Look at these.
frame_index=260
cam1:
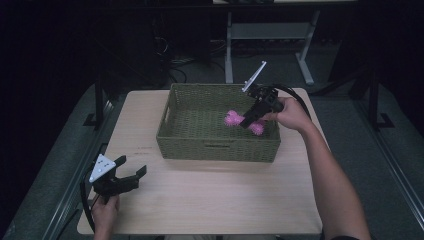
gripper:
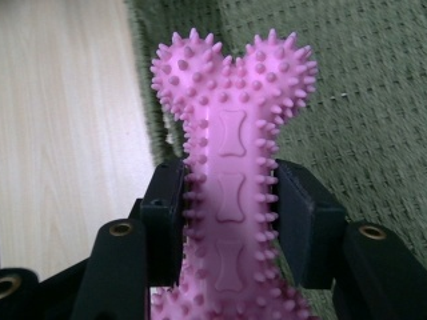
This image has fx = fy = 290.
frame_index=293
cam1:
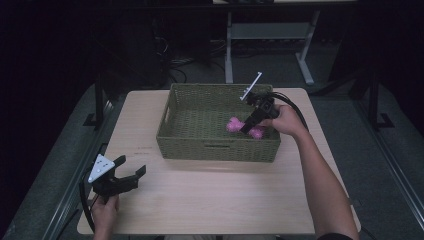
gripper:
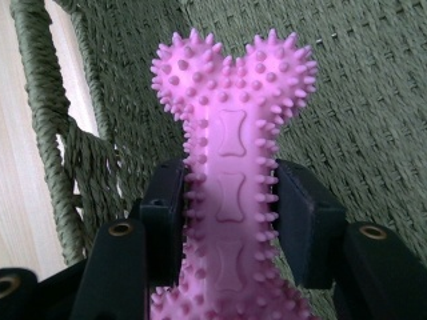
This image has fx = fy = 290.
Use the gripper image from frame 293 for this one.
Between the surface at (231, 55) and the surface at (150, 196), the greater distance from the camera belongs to the surface at (231, 55).
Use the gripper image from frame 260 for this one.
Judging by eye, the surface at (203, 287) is 7 centimetres from the camera.
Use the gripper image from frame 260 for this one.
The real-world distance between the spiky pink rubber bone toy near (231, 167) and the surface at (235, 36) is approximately 24 centimetres.
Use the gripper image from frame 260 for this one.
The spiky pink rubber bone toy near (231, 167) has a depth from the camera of 8 centimetres.
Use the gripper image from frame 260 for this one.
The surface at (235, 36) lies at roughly 28 centimetres from the camera.
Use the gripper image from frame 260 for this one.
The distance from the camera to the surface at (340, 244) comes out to 7 centimetres.
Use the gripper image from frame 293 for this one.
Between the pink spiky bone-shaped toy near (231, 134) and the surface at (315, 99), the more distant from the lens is the surface at (315, 99).
